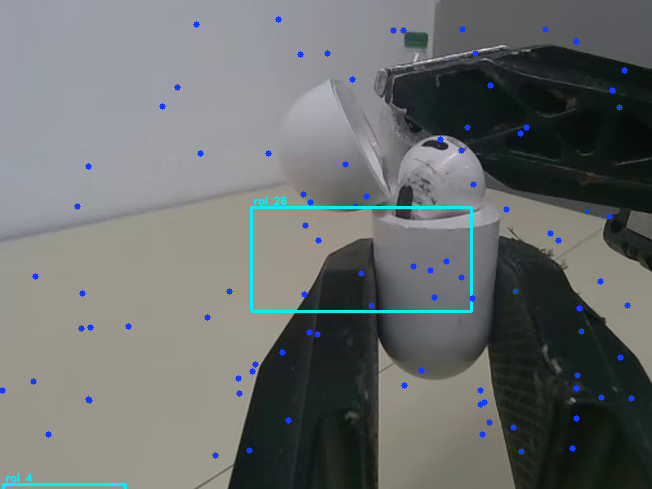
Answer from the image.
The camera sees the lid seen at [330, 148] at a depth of eight centimetres.
